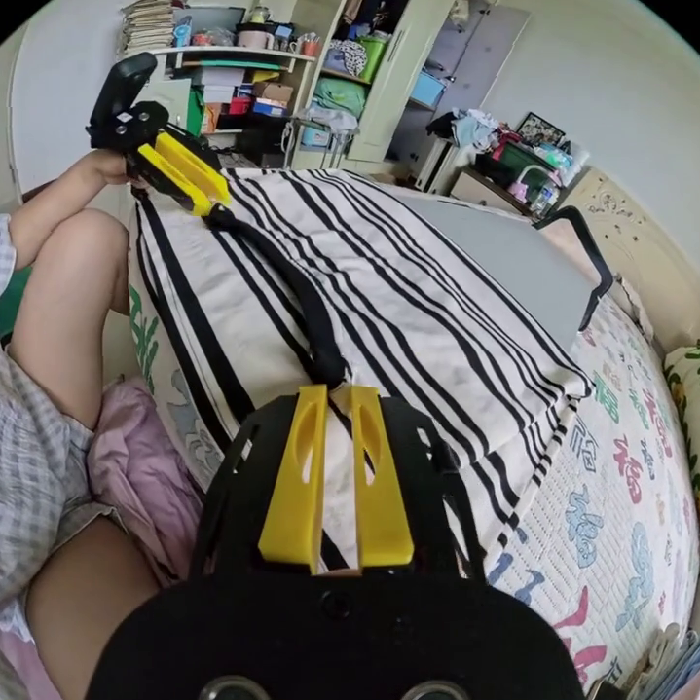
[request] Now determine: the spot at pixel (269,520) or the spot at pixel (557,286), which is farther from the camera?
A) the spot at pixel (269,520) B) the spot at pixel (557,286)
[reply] B
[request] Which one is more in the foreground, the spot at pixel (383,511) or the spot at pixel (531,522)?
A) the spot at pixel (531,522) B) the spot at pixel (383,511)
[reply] B
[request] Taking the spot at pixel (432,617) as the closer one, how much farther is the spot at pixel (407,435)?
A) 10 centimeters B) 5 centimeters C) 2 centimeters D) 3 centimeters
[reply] B
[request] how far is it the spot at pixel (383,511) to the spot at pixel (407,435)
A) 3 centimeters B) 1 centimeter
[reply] A
